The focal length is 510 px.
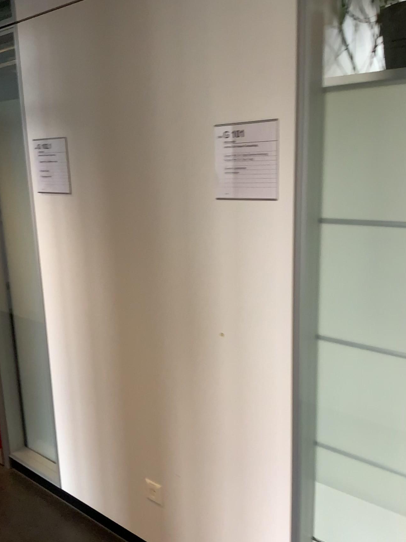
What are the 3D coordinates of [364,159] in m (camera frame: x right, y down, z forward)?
(0.42, -0.29, 1.33)

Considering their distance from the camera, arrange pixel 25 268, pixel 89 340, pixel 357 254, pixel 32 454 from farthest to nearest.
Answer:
pixel 32 454, pixel 25 268, pixel 89 340, pixel 357 254

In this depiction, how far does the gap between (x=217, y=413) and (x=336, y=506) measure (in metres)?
0.46

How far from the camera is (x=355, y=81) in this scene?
1.29 m

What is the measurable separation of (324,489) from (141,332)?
809mm

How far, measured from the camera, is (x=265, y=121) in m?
1.37

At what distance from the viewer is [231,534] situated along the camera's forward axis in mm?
1750

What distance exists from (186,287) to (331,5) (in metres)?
0.93

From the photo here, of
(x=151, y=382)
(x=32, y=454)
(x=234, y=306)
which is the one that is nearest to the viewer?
(x=234, y=306)

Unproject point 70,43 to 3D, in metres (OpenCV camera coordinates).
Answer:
(-0.48, -0.83, 1.83)

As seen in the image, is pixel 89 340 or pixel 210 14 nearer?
pixel 210 14

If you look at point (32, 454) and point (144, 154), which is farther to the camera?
point (32, 454)

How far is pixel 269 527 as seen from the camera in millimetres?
1627

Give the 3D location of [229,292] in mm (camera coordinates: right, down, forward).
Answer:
(82, 67, 1567)

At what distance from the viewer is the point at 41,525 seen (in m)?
2.30

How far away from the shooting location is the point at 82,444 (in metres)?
2.27

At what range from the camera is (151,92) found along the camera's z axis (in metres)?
1.62

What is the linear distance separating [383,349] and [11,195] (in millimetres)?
1837

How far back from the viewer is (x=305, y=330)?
4.74 feet

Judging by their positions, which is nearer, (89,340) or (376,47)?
(376,47)

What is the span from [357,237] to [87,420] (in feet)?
4.75

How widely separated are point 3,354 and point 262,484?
1.63 meters

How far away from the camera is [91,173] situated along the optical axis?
187 centimetres
